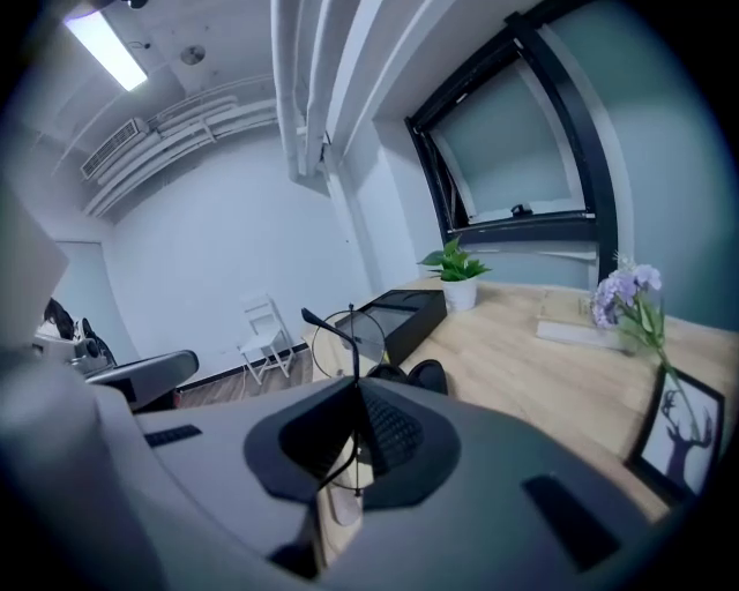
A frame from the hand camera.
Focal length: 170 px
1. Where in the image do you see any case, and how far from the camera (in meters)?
(427, 372), 0.28 metres
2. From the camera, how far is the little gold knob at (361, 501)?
I can't spot any little gold knob.
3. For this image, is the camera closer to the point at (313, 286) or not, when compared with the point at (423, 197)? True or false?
false
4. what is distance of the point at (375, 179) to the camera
approx. 1.16 metres
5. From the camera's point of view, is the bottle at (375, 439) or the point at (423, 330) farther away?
I can't see the bottle here.
